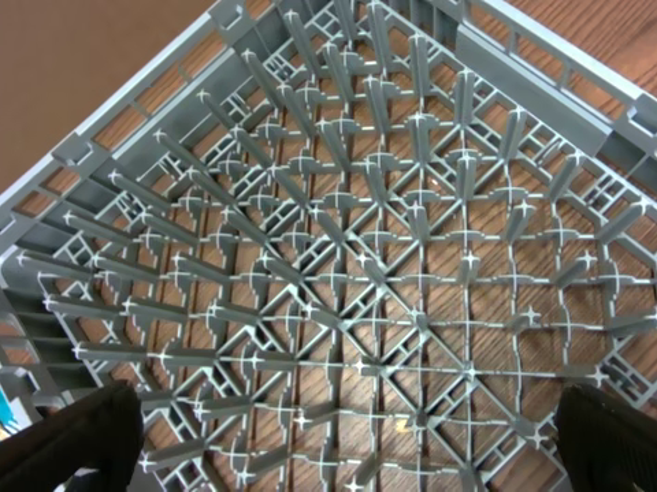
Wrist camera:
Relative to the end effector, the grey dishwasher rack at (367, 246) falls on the right.
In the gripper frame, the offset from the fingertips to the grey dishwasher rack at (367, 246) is 1.5 cm to the right, 9.7 cm down and 29.2 cm forward.
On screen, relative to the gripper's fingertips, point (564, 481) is lower.
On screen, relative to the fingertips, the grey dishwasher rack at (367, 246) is higher.
